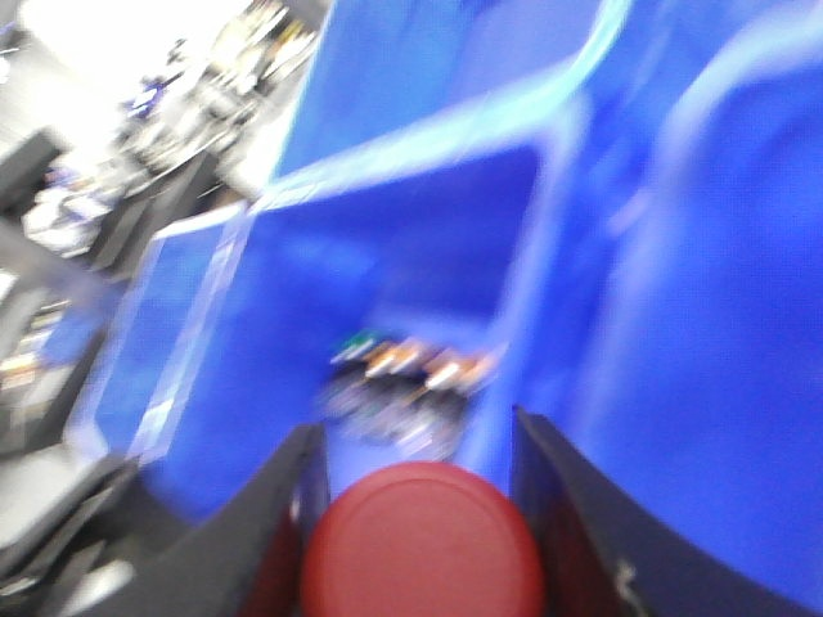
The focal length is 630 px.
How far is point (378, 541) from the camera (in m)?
0.092
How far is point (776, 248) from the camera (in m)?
0.240
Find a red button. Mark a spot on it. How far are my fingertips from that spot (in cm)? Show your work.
Where the fingertips would meet: at (423, 467), depth ≈ 11.7 cm
Red button: at (421, 540), depth ≈ 9.2 cm
Ahead = object depth − fingertip depth = 9.2 − 11.7 = -2.5 cm
Right of the fingertips ≈ -0.1 cm
Down from the fingertips ≈ 0.4 cm
Straight-line distance = √(ahead² + right² + down²) = √((-2.5)² + (-0.1)² + 0.4²) = 2.5 cm
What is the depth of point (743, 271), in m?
0.231
